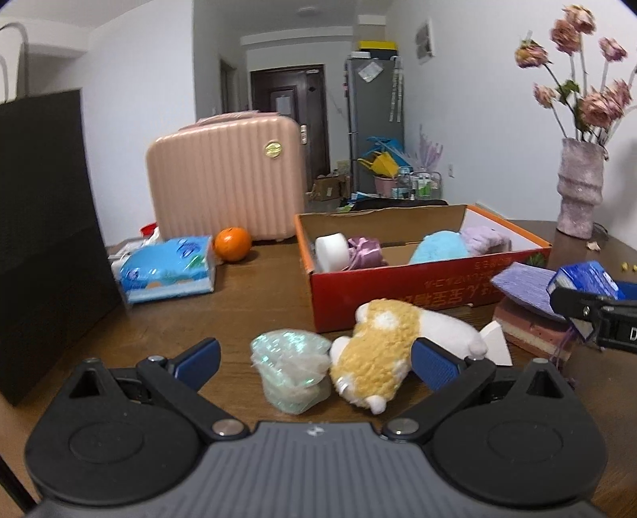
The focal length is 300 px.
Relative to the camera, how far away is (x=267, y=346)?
0.211m

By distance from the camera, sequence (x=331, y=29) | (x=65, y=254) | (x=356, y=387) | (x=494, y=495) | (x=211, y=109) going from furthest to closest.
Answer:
(x=331, y=29) → (x=211, y=109) → (x=65, y=254) → (x=356, y=387) → (x=494, y=495)

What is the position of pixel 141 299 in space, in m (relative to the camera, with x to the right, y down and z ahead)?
(-0.254, 0.056, 0.372)

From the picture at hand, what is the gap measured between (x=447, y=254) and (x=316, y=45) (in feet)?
15.769

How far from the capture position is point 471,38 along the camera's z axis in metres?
1.153

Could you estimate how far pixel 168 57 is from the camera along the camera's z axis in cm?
208.5

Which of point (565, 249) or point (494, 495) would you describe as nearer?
point (494, 495)

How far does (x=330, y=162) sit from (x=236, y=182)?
4431 millimetres

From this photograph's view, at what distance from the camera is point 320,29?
11.505 feet

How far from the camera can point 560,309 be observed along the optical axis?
151mm

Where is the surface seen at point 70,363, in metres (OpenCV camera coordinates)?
(-0.298, 0.124, 0.250)

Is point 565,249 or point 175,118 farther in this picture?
point 175,118

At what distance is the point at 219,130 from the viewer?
18.65 inches

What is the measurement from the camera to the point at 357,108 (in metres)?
2.750

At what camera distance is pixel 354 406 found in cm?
21.6

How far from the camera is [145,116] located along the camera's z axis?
2.305 meters

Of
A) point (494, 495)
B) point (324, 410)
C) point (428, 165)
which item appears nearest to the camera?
point (494, 495)

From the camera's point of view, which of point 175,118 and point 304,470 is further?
point 175,118

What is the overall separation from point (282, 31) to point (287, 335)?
4.821 m

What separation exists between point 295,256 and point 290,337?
29.5 cm

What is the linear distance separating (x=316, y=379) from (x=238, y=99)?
433.7cm

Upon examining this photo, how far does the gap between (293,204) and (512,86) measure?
1206mm

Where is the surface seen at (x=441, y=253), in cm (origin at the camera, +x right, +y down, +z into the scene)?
(16.0, -0.8, 36.7)
